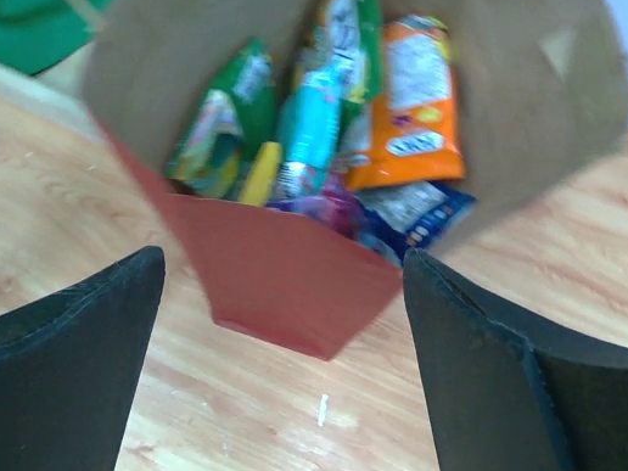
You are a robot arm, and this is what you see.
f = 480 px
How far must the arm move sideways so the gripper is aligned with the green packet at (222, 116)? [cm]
left: 5.2
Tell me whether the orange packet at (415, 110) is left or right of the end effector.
right
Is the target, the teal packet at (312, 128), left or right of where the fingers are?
right
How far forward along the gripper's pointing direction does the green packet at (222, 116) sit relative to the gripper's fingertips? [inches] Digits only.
7.3
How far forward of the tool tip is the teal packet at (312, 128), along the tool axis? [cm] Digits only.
17.7
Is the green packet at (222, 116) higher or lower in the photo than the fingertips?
higher
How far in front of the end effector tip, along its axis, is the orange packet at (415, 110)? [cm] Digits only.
22.5
